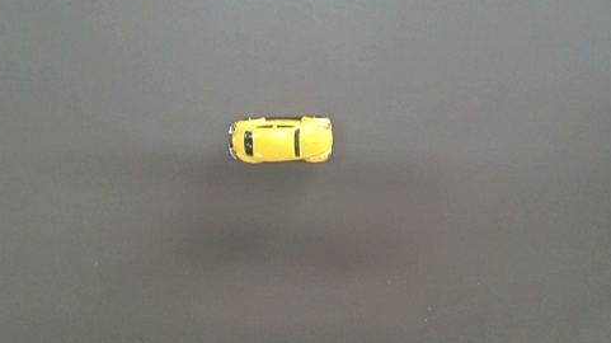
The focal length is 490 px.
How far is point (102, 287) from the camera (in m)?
0.57
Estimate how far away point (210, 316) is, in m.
0.58
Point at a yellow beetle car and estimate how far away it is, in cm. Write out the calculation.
Location: (302, 137)
Endpoints: (229, 140), (331, 138)
Size in pixels = sqrt((331 - 229)^2 + (140 - 138)^2) = 102 px
True size: about 10.8 cm
Distance = focal length * true size / size in pixels = 490 * 10.8 / 102 = 51.9 cm
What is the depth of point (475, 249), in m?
0.57
